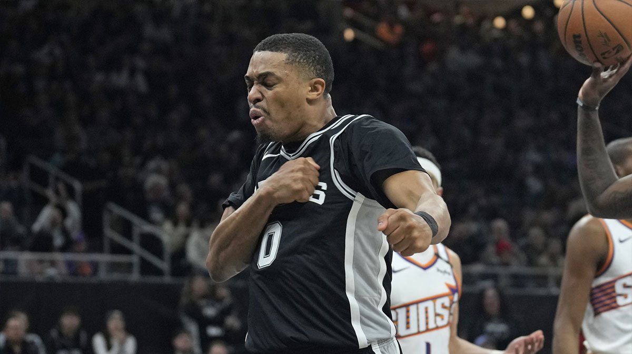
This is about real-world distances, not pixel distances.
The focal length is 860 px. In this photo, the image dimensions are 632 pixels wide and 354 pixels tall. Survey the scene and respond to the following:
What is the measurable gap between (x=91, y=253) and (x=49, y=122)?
326 cm

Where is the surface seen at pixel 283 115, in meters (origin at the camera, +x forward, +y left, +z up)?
(3.23, 0.12, 0.23)

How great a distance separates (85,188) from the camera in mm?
13828

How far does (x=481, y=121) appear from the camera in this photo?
21.0m

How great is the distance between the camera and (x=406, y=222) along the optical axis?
102 inches

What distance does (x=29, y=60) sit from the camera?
1630 centimetres

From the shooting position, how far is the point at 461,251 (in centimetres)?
1451

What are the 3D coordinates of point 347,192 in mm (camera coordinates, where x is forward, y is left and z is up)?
(3113, -115, -57)

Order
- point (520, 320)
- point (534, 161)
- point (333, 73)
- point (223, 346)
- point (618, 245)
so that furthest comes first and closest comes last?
point (534, 161) → point (520, 320) → point (223, 346) → point (618, 245) → point (333, 73)

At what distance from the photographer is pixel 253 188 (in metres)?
3.52

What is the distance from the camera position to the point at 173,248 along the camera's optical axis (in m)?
12.8

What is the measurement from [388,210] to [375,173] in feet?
1.12

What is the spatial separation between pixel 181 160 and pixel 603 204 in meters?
12.6

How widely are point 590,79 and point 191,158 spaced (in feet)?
41.5

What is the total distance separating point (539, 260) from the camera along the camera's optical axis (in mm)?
15062

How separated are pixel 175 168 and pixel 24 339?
5409 millimetres

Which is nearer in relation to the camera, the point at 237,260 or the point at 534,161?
the point at 237,260

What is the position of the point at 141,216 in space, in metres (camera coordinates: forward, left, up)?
(13.67, 2.76, -0.64)

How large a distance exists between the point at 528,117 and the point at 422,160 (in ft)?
57.2

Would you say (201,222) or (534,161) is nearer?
(201,222)

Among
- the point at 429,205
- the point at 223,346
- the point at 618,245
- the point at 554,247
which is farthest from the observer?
the point at 554,247

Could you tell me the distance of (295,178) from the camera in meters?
3.08

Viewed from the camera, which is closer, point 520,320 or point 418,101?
point 520,320
